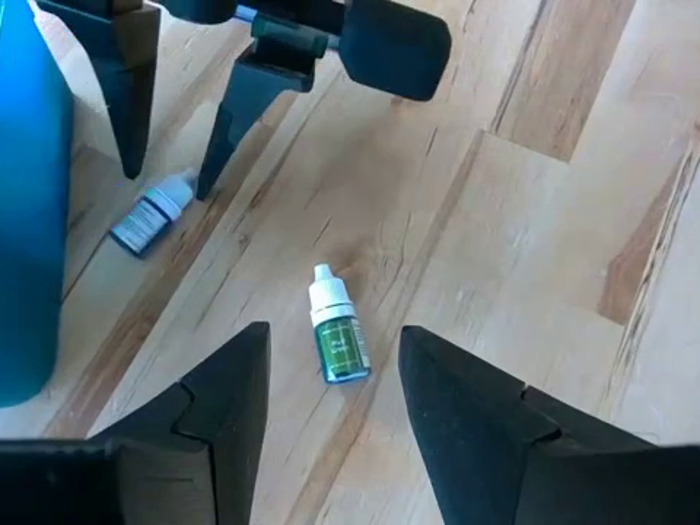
Suppose the image is mirrored across its horizontal midline. Is the teal bin at x=22, y=219 then left or right of centre? left
Suppose the teal bin at x=22, y=219 moved straight down the image without any sideways drift. Would it end up in the right half of the frame? no
